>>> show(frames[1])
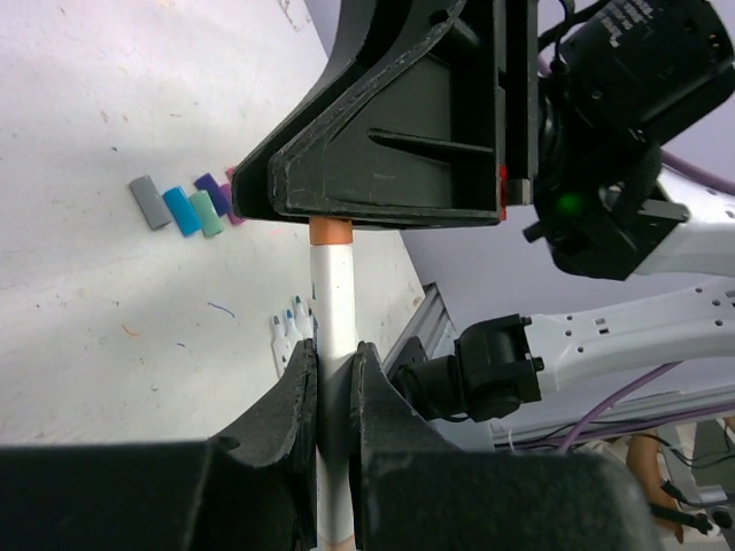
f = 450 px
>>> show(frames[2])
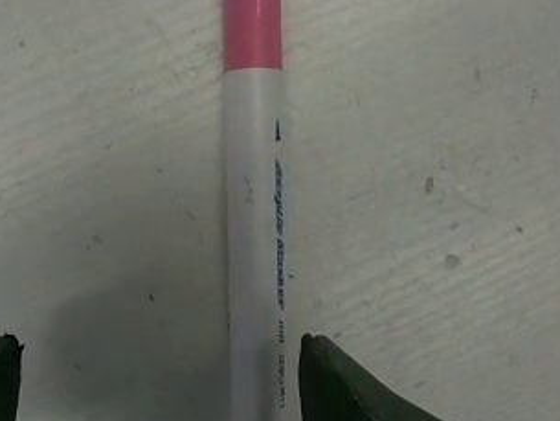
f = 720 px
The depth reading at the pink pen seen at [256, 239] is 6.4 inches.
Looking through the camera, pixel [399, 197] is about 6.7 inches away.
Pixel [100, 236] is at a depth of 6.4 inches.
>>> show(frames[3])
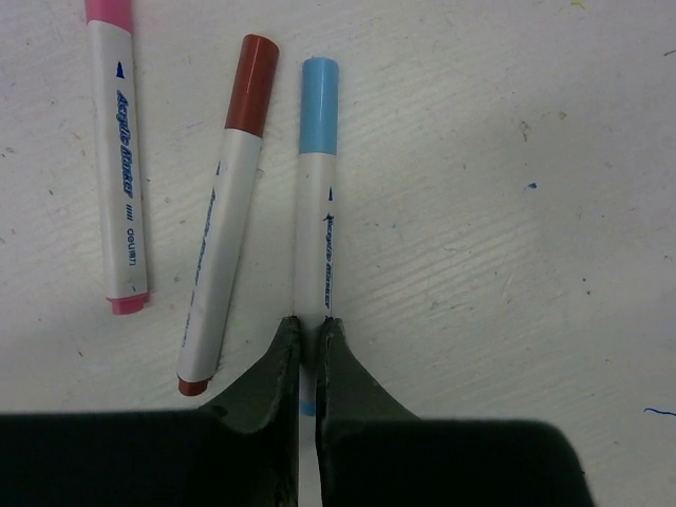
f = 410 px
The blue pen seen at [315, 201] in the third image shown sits 5.4 inches from the camera.
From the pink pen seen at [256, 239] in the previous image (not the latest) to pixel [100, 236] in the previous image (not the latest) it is 1.4 inches.
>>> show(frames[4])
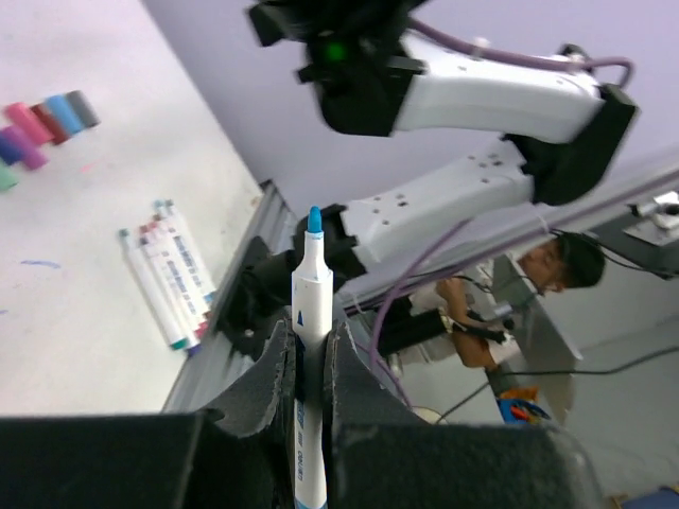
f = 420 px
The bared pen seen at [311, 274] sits 4.6 inches from the camera.
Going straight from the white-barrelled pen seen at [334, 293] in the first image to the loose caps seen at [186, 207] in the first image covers 7.8 inches.
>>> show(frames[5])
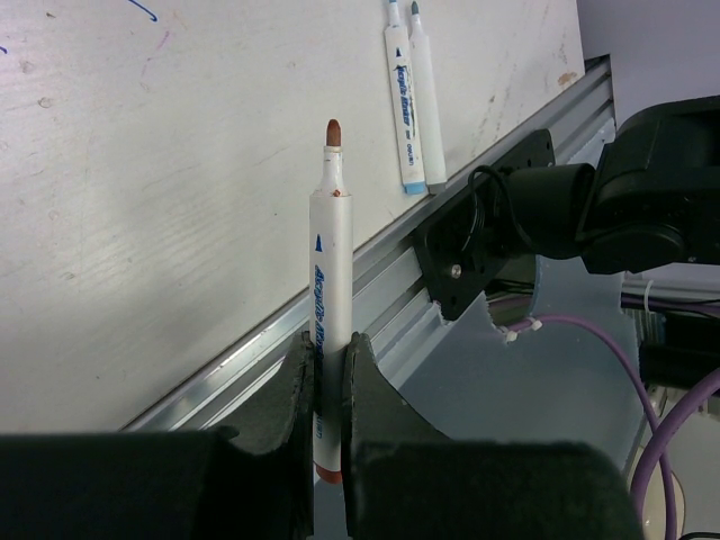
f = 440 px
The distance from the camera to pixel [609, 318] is 21.8 inches.
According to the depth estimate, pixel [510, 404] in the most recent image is 14.8 inches from the camera.
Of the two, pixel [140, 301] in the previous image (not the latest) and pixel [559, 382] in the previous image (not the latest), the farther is pixel [559, 382] in the previous image (not the latest).
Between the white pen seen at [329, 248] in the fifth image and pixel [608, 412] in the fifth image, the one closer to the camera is the white pen seen at [329, 248] in the fifth image.
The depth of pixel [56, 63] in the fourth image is 14.2 inches.
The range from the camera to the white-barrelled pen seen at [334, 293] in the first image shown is 5.0 inches.
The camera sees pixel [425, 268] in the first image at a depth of 30.2 inches.
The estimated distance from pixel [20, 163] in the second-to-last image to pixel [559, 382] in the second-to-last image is 32.1 inches.
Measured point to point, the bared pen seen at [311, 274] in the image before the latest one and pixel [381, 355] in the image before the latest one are 35.4 inches apart.
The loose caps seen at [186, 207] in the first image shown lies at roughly 11.2 inches from the camera.
